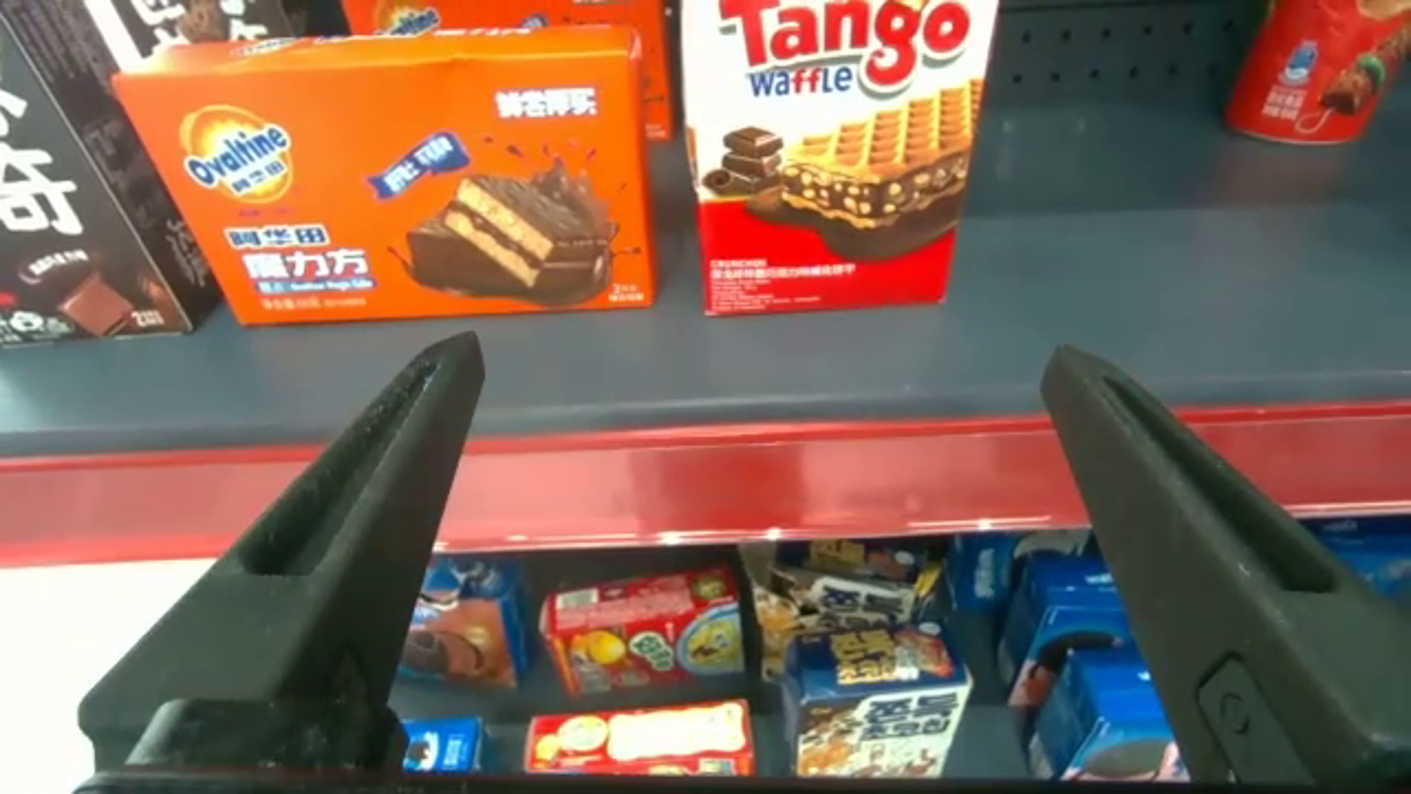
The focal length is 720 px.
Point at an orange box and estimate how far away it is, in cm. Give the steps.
Location: (404, 175)
Endpoints: (169, 186), (644, 164)
Apparent size = sqrt((644 - 169)^2 + (186 - 164)^2) = 476 px
True size ≈ 17.4 cm
Depth = focal length * true size / apparent size = 720 * 17.4 / 476 = 26.3 cm
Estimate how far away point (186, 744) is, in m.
0.06
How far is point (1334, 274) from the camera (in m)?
0.30
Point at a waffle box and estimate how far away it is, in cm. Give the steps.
Location: (834, 87)
Endpoints: (691, 157), (971, 157)
Apparent size = 971 - 691 = 280 px
True size ≈ 9.7 cm
Depth = focal length * true size / apparent size = 720 * 9.7 / 280 = 24.9 cm
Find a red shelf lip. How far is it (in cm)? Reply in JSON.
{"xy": [722, 484], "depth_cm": 24.8}
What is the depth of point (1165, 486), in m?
0.09
